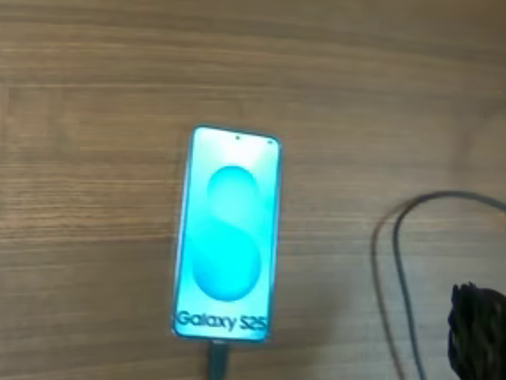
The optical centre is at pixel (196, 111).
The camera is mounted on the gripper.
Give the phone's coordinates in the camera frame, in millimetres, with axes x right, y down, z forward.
26, 70, 410
